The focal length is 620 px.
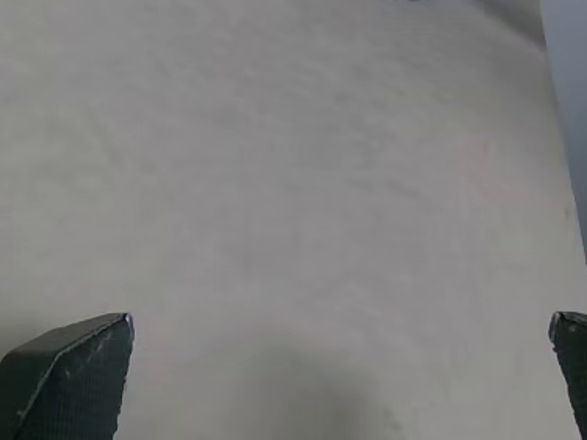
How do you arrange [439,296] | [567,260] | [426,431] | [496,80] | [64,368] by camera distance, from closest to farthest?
[64,368] → [426,431] → [439,296] → [567,260] → [496,80]

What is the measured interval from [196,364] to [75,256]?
40 millimetres

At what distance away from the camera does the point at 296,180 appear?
203mm

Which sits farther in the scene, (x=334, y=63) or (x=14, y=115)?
(x=334, y=63)

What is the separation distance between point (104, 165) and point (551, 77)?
30.8cm

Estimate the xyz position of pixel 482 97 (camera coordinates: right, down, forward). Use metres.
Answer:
(0.095, -0.061, 0.318)

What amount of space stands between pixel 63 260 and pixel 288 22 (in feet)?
0.611

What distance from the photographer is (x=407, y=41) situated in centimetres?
33.6

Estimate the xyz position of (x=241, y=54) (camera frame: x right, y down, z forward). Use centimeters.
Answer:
(-2.1, -6.6, 25.2)

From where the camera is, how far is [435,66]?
0.325m

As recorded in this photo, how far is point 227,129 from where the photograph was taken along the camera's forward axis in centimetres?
20.8

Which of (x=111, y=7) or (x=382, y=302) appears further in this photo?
(x=111, y=7)

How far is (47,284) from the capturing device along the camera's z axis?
0.136 meters

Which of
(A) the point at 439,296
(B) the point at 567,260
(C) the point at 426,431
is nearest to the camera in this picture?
(C) the point at 426,431

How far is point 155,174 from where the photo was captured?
178mm

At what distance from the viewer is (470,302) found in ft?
0.630

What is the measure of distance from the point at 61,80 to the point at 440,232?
0.438 ft

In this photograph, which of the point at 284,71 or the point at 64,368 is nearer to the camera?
the point at 64,368

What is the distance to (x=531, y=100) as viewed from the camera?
344 mm

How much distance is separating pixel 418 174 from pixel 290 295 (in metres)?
0.097

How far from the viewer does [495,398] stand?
6.46 inches

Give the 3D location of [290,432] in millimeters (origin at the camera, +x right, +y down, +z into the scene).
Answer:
(-1, 47, 130)

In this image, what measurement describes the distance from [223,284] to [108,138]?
2.38 inches
